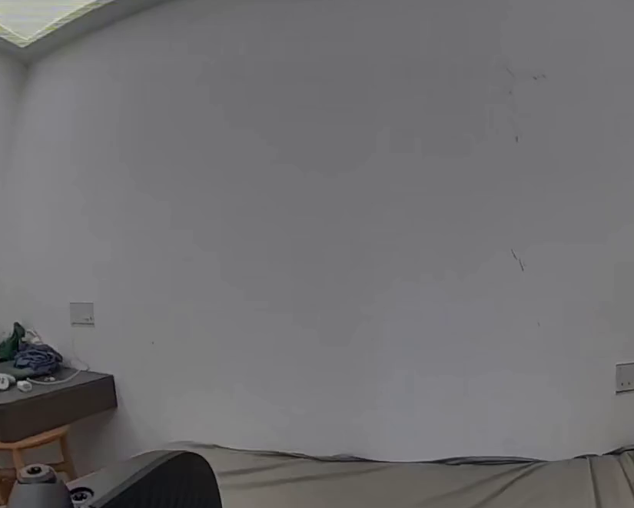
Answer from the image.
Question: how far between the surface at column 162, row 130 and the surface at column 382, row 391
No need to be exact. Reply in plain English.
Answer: Somewhere around 1.3 m.

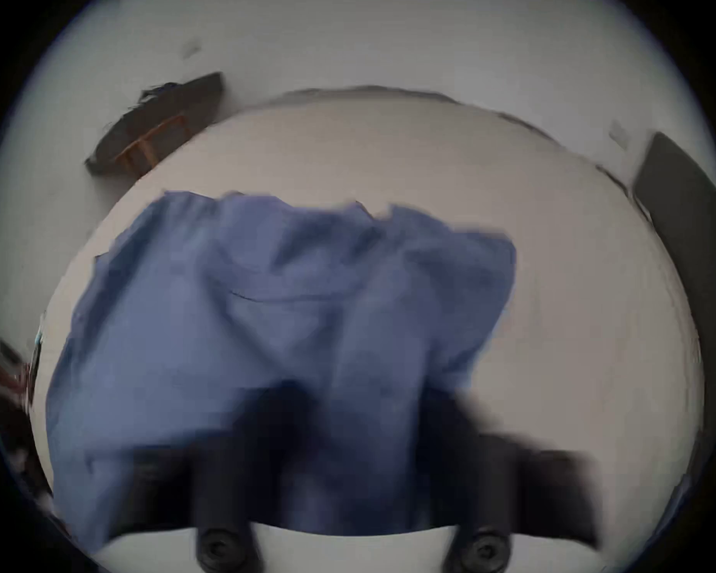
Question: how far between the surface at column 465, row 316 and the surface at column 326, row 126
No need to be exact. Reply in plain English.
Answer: Somewhere around 0.4 m.

